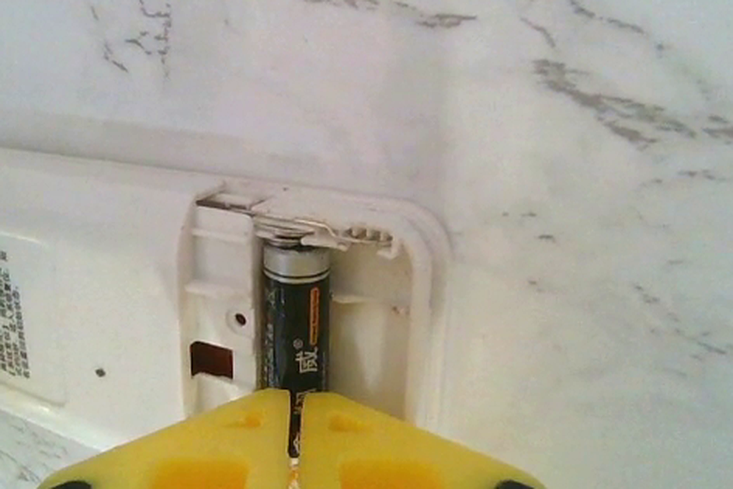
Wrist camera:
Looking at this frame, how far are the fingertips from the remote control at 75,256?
around 4.4cm

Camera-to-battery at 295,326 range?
around 8.7cm

